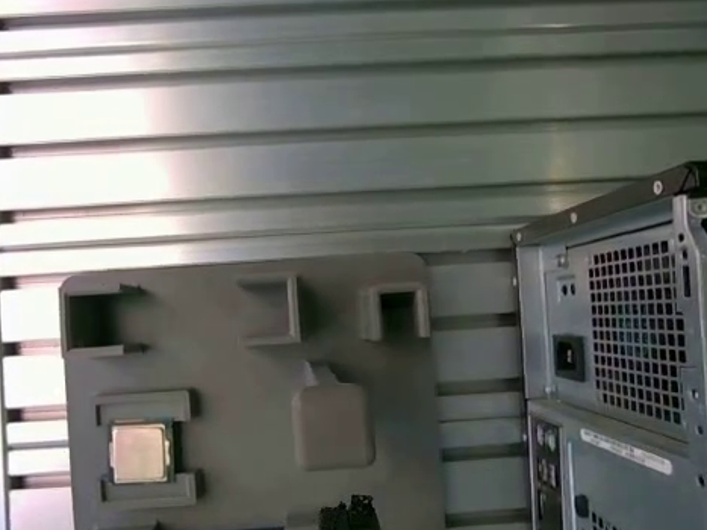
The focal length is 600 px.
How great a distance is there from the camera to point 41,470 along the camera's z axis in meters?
0.339

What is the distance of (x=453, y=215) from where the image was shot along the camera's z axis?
0.376 m

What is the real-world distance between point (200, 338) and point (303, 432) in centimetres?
15.5

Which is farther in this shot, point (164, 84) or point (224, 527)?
point (164, 84)

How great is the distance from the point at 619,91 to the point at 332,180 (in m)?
0.191

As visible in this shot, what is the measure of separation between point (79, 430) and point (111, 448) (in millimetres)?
27

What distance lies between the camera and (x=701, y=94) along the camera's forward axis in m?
0.398

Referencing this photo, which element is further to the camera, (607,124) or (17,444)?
(607,124)

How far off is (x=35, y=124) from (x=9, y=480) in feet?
0.711

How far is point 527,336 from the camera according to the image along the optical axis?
1.191 feet

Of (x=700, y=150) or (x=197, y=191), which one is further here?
(x=700, y=150)

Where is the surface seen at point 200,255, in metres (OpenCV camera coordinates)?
(-0.093, -0.006, 0.359)

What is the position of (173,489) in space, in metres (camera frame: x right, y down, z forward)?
(-0.103, 0.128, 0.329)

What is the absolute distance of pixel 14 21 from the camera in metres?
0.363

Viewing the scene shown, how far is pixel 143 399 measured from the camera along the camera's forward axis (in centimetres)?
33.1

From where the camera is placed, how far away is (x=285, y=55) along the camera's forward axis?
375 mm

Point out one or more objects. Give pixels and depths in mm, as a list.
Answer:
- grey tray [389, 382]: 357 mm
- cpu [140, 453]: 325 mm

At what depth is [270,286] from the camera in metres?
0.342
